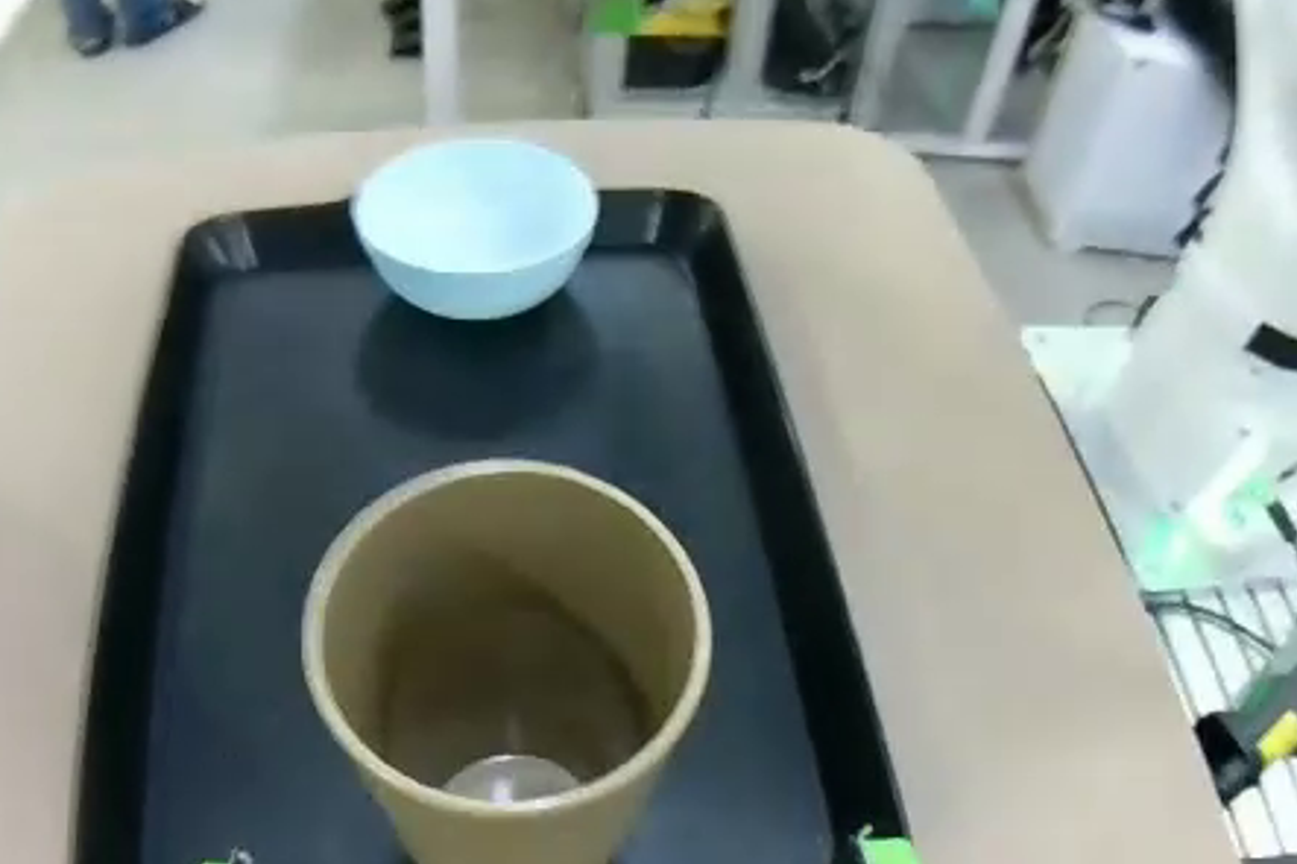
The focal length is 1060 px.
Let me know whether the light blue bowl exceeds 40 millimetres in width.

Yes

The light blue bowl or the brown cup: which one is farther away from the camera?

Farther: the light blue bowl

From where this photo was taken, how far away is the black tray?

Estimated at 477 millimetres.

